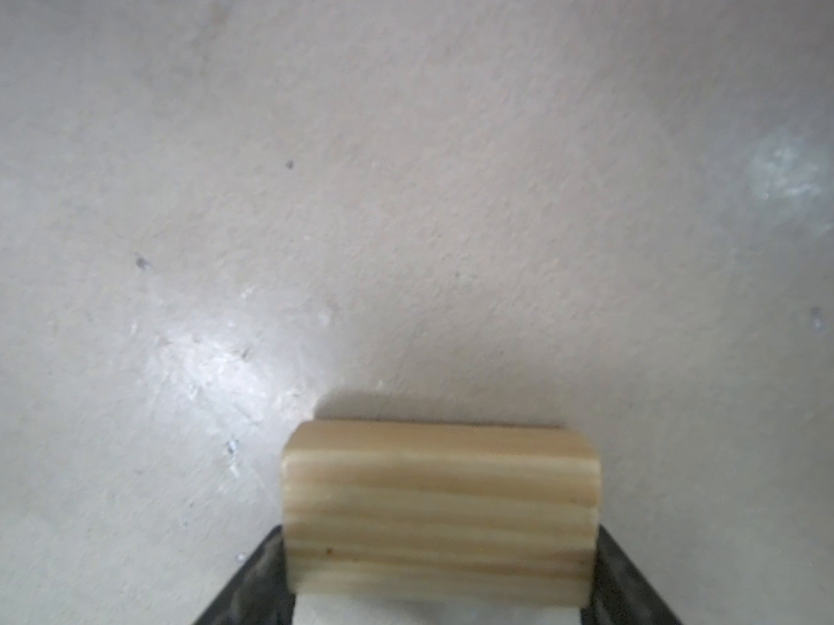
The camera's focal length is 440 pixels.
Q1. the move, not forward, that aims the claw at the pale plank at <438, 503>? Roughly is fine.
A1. 0cm to the right, then 2cm up

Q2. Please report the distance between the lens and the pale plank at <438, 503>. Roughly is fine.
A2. 8cm

